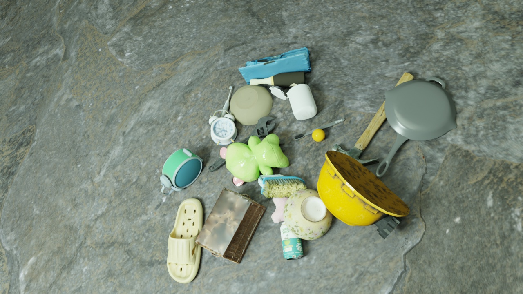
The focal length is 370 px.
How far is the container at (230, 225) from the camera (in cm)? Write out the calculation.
Endpoints: (246, 194), (215, 256)
Real size ≈ 20.1 cm
Apparent size = sqrt((246 - 215)^2 + (256 - 194)^2) = 69 px
Distance = focal length * real size / apparent size = 370 * 20.1 / 69 = 107.8 cm
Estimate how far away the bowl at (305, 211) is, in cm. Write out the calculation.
Endpoints: (307, 189), (307, 240)
Real size ≈ 14.1 cm
Apparent size = 240 - 189 = 51 px
Distance = focal length * real size / apparent size = 370 * 14.1 / 51 = 102.3 cm
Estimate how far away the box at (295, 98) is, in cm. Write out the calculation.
Endpoints: (272, 86), (304, 120)
Real size ≈ 15.1 cm
Apparent size = sqrt((304 - 272)^2 + (120 - 86)^2) = 47 px
Distance = focal length * real size / apparent size = 370 * 15.1 / 47 = 118.9 cm
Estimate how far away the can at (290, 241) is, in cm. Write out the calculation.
Endpoints: (284, 222), (288, 259)
Real size ≈ 10.6 cm
Apparent size = sqrt((288 - 284)^2 + (259 - 222)^2) = 37 px
Distance = focal length * real size / apparent size = 370 * 10.6 / 37 = 106.0 cm
